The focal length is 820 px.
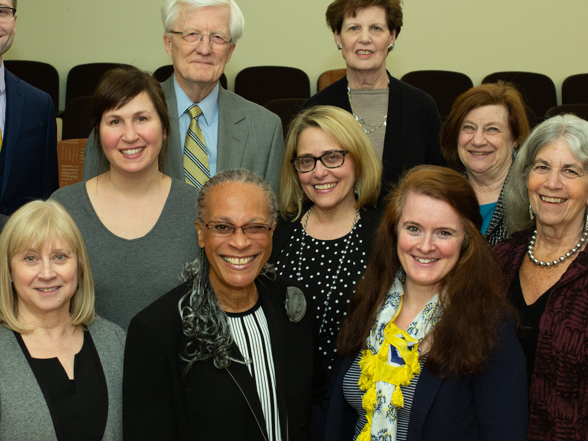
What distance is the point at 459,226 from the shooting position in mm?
1760

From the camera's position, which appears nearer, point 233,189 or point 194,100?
point 233,189

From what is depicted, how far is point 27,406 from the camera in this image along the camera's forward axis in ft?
5.24

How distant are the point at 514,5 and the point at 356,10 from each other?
4.06m

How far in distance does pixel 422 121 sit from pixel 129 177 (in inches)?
47.3

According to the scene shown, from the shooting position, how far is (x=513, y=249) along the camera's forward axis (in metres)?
2.03

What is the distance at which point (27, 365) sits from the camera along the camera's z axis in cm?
163

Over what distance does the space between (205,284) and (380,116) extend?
4.54 ft

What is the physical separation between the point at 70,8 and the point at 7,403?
4.82m

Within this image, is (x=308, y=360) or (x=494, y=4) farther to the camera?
(x=494, y=4)

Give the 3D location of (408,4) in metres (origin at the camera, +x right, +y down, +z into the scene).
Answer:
(0.85, -1.63, 6.37)

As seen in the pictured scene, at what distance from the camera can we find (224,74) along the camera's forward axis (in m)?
6.08

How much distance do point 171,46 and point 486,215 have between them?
1.07 m

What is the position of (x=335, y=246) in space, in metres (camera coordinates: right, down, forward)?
(0.10, 0.07, 2.09)

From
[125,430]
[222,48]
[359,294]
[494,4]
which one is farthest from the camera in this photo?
[494,4]

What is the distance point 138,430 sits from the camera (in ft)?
5.08

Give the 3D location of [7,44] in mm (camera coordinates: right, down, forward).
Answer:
(-905, -556, 2528)

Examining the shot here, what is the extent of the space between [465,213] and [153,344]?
0.71 m

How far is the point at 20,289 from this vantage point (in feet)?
5.45

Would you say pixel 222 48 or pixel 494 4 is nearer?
pixel 222 48

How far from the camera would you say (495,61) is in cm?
653

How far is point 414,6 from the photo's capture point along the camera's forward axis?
6378mm

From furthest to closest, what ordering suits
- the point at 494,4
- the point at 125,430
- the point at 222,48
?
1. the point at 494,4
2. the point at 222,48
3. the point at 125,430
